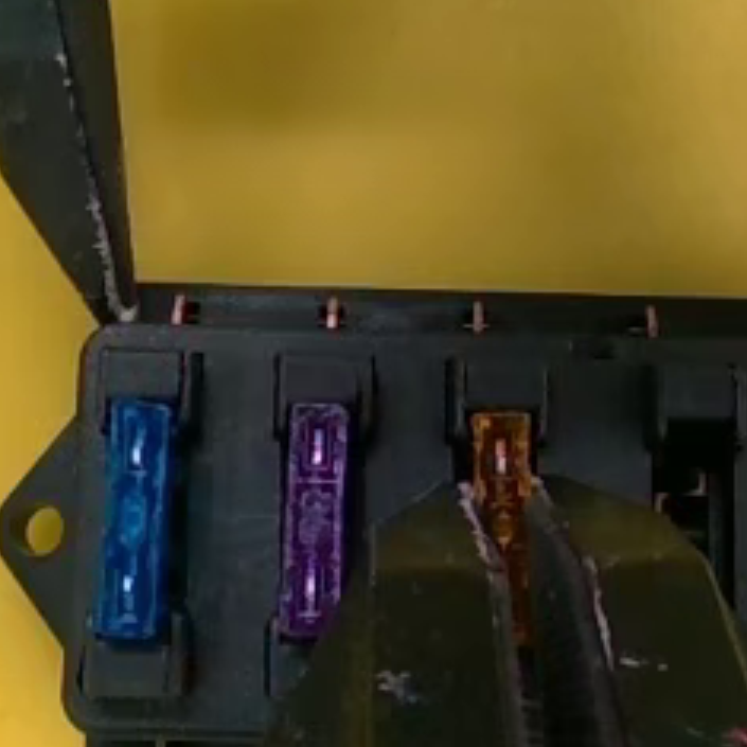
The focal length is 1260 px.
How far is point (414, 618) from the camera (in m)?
0.074
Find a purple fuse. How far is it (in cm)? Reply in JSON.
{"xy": [316, 446], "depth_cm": 11.5}
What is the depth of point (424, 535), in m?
0.090
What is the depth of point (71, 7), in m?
0.111
